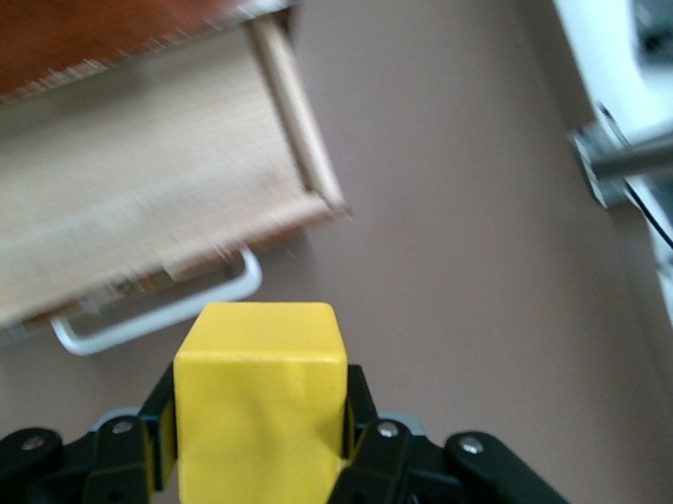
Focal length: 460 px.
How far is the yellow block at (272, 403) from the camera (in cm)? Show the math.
Actual span ≈ 4.9 cm
Endpoints: (176, 403), (344, 403)
Span in pixels = 344 − 176 = 168 px
Depth = focal length × actual span ÷ span in pixels = 460 × 4.9 ÷ 168 = 13.4 cm
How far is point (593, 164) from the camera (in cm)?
54.4
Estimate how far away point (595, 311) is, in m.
0.55
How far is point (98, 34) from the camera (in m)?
0.31
